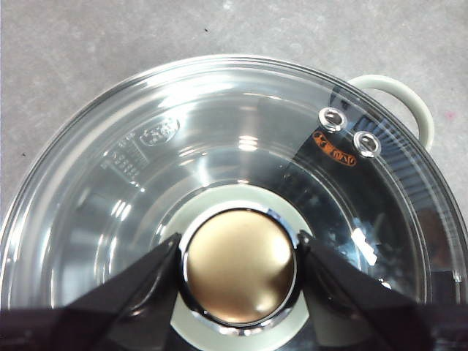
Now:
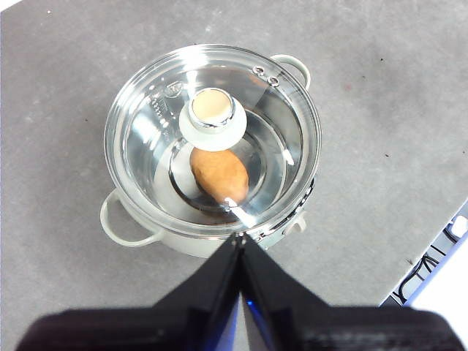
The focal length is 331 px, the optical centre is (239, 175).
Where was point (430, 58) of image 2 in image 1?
out of view
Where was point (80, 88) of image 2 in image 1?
[20, 97]
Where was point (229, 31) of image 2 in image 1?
[261, 10]
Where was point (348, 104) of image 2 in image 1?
[450, 144]
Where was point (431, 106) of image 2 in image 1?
out of view
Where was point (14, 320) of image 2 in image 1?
out of view
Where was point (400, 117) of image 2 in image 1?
out of view
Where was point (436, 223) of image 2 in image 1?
out of view
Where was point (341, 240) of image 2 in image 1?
out of view
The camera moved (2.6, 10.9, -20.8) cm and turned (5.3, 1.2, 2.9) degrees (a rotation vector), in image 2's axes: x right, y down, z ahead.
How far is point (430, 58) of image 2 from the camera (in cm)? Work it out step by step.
Match in image 1: out of view, so can't triangulate
Depth ≈ 59.2 cm
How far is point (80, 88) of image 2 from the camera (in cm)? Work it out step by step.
Match in image 1: (20, 97)
Lens distortion: small
With the camera's turn undone = (20, 97) rotated by (-5.3, -1.2, -2.9) degrees = (11, 139)
Shift in x = 11 − 80 = -69 px
Pixels from centre = 11 − 239 = -228 px
Depth = (focal length × move right − pixels from centre × move ahead) / shift = (331 × 2.6 − (-228) × (-20.8)) / (-69) = (860.6 − 4742.4) / (-69) = -3881.8 / (-69) = 56.3 cm
